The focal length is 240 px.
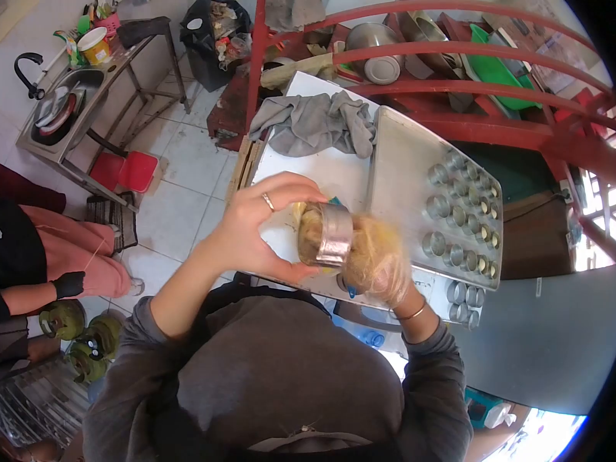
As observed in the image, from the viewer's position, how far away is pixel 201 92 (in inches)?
50.14

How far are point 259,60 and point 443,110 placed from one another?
723 millimetres

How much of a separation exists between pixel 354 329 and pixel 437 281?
432mm

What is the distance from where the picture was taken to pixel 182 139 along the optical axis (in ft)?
3.961

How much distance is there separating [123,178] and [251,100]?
795mm

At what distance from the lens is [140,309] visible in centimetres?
23.5

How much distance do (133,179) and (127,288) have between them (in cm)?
57.8

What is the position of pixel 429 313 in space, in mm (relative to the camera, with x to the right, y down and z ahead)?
(182, 120, 300)

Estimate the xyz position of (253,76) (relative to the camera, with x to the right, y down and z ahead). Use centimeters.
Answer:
(-17.7, -55.4, 69.9)

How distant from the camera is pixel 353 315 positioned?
49.8 centimetres

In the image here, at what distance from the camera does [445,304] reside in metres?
0.566

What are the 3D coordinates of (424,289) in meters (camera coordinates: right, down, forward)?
(0.306, 0.149, 0.548)

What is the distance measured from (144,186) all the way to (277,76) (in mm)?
844

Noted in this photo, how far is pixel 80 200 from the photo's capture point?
86.5cm

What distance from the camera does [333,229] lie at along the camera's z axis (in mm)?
201

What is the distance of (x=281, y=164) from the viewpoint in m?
0.480

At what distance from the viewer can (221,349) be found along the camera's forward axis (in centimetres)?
19.0

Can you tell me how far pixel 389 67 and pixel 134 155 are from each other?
1.244m
